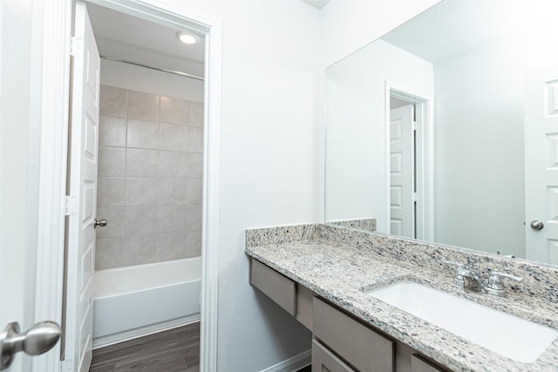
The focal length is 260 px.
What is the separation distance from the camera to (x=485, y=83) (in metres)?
0.99

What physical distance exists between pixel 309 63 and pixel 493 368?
1.69 m

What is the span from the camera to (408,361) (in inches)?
25.7

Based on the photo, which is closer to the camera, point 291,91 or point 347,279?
point 347,279

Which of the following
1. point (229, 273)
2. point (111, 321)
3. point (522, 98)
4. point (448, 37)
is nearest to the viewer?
point (522, 98)

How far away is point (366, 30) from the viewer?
1.43 m

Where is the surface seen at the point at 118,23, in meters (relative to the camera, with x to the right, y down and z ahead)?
(-1.17, -1.19, 1.86)

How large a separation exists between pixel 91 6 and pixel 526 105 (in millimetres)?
2399

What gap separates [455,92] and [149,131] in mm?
2560

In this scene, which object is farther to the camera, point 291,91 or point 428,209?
point 291,91

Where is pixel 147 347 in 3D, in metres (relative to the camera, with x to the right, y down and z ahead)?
(-0.94, 1.16, 1.83)

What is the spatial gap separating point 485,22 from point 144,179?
273 centimetres

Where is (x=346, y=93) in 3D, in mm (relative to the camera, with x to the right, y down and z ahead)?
(430, -588, 1625)

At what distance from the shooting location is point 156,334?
198cm

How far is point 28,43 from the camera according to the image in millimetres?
475

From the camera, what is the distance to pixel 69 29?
1127 mm

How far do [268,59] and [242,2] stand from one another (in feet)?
1.07

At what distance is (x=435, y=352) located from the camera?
1.81 ft

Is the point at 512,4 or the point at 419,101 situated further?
the point at 419,101

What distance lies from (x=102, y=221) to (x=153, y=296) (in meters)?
0.74

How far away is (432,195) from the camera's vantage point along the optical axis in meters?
1.17

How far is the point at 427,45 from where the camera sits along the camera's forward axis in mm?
1177

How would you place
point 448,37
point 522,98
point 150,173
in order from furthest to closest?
point 150,173 → point 448,37 → point 522,98
